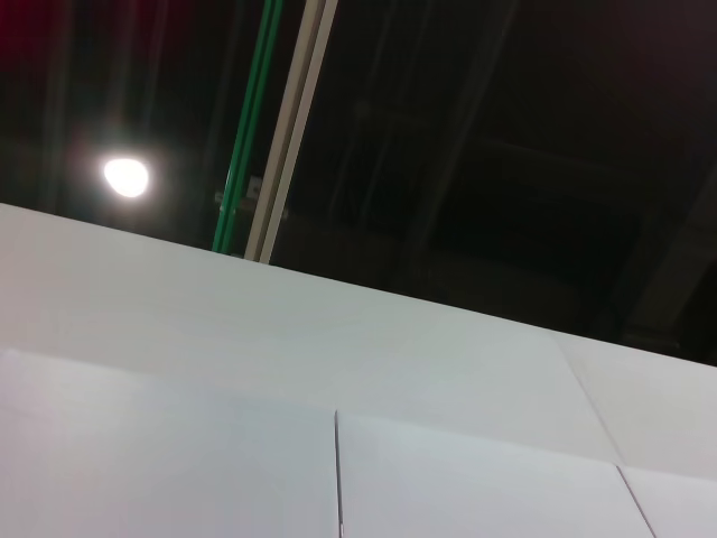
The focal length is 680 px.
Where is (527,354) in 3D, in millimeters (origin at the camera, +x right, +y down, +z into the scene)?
(275, 144, 1165)

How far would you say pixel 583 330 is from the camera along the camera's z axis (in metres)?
2.836

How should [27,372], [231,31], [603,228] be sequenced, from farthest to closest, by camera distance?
[603,228] → [231,31] → [27,372]

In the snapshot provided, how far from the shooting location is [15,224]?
103.4cm

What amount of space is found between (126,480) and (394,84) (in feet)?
5.947

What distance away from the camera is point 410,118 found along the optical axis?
2303 mm

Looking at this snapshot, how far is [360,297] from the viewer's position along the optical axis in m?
1.166

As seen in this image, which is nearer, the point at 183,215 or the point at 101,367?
the point at 101,367

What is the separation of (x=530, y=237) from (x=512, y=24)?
2.573 ft

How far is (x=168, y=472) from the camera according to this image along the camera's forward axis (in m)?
0.681

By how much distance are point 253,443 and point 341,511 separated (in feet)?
0.412

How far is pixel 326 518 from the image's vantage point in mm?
688

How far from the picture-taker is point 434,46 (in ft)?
7.198

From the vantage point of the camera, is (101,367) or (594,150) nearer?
(101,367)

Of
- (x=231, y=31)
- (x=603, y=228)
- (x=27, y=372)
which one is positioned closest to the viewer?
(x=27, y=372)

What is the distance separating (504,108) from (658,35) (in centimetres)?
53.6

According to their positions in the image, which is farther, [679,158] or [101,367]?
[679,158]

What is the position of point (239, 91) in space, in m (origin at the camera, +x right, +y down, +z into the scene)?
(-0.413, -0.584, 2.217)

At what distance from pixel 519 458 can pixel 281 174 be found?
1.659 metres

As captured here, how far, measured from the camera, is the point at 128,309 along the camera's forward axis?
3.004 ft

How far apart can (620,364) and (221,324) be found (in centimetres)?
72.9

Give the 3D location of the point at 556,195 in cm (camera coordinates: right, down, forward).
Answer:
(69.6, -27.6, 249.7)

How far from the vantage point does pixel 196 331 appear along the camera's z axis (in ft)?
3.019
